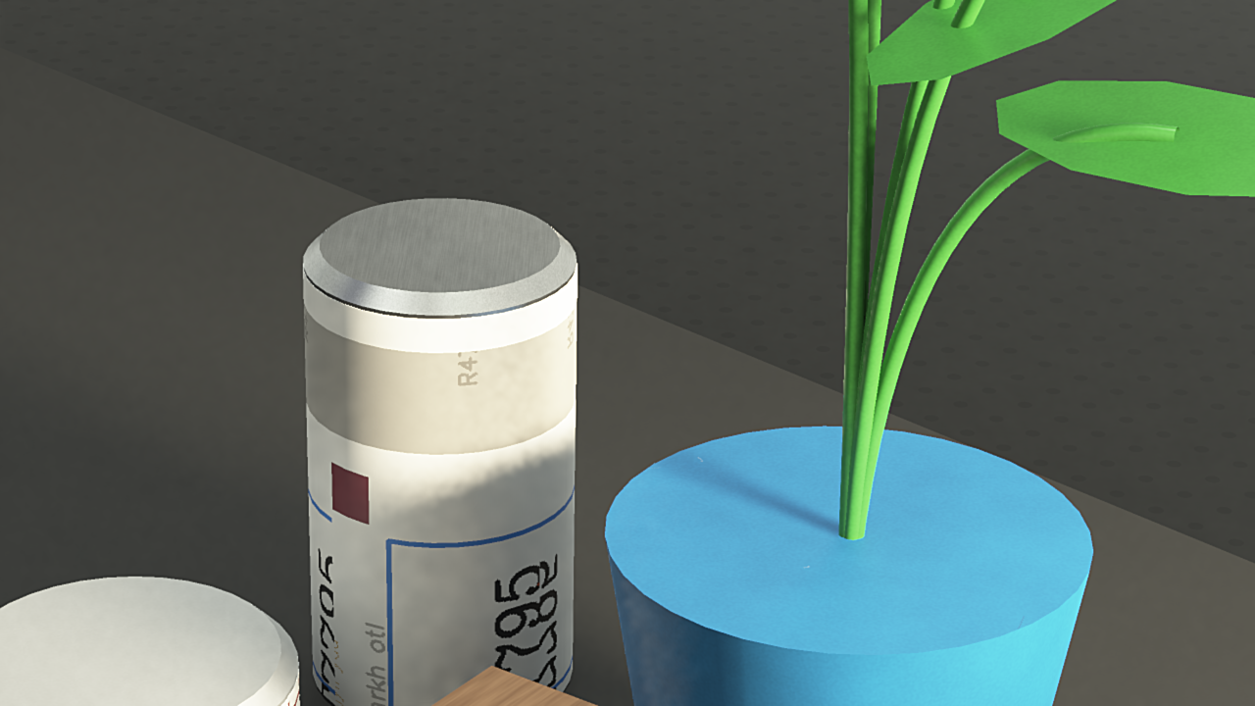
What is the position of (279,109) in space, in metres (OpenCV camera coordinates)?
(-0.364, -0.255, 3.641)

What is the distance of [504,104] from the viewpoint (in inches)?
144.31

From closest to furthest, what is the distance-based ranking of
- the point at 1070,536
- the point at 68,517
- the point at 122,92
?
the point at 1070,536 → the point at 68,517 → the point at 122,92

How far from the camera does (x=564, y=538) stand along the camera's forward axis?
2.812 feet

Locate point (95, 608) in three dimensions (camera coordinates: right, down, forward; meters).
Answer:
(-0.130, 0.062, 0.849)

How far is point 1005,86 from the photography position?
3739 mm

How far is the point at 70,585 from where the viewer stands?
859 mm

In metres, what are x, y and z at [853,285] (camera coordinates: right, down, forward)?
(0.048, -0.014, 0.730)

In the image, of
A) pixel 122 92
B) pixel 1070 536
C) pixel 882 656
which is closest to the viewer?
pixel 882 656

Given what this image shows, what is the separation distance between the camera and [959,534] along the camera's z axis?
0.76 meters

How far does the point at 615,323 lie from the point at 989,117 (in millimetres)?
2602

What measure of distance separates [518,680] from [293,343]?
0.923 ft

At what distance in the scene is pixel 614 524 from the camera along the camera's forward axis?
0.76 m

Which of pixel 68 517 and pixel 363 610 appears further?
pixel 68 517

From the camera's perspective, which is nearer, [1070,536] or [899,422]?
[1070,536]

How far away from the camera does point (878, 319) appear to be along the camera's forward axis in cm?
72.9

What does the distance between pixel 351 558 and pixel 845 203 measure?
261.1 cm

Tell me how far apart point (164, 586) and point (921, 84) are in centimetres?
26.1

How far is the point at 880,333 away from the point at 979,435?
7.373 feet

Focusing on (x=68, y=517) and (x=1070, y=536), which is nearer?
(x=1070, y=536)

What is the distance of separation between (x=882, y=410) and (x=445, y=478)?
0.13 m

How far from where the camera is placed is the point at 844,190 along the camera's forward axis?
3.46 metres

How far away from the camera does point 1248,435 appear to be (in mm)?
2973
